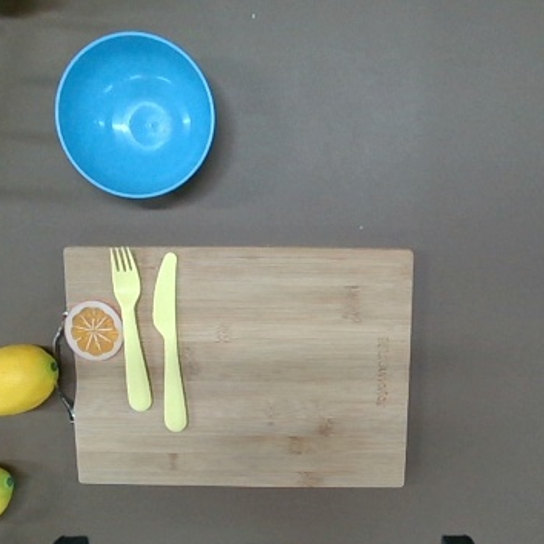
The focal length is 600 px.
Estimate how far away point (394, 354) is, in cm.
57.0
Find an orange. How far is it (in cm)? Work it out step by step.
Position in the image: (92, 325)
Endpoints: (93, 300), (93, 360)
Size in the image = 360 - 300 = 60 px
True size ≈ 5.8 cm
Distance = focal length * true size / size in the image = 600 * 5.8 / 60 = 58.0 cm
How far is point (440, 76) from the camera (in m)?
0.542
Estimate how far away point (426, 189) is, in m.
0.559
